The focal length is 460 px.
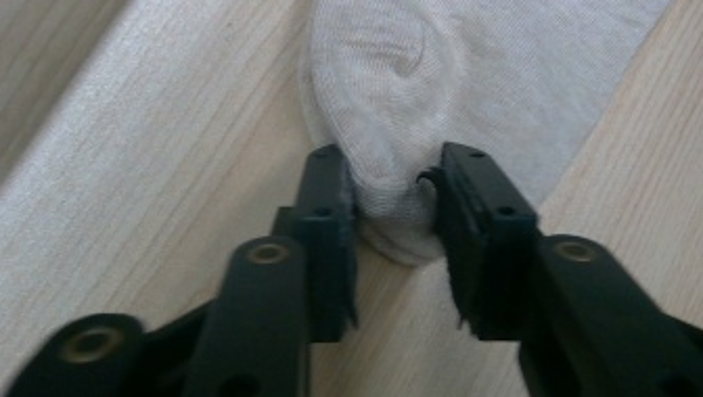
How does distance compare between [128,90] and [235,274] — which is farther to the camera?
[128,90]

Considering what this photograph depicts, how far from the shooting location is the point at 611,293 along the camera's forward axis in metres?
0.063

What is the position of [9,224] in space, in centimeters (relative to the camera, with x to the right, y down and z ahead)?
(-7.4, 0.6, 10.0)

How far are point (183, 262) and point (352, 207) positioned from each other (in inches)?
1.69

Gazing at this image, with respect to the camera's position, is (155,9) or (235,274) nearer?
(235,274)

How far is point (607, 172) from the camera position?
0.122 m

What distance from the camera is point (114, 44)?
10.4 cm

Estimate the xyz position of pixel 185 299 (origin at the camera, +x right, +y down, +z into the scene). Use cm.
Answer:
(-3.8, 2.3, 10.5)

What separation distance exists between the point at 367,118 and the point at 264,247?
0.160ft

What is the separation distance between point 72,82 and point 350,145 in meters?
0.064

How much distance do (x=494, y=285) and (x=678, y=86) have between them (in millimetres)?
97

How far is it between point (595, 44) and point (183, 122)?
0.363ft

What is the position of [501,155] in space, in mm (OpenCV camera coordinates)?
(39, -11, 117)

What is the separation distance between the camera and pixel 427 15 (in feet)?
0.379

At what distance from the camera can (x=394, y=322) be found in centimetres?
11.2

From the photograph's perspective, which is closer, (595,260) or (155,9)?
(595,260)

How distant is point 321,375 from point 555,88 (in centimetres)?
9.6

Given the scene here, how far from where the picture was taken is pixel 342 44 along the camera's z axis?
0.368 feet

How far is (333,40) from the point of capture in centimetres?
11.2

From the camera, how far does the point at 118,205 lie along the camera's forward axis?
10.4 cm

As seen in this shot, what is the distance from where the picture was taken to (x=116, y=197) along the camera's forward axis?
0.104m
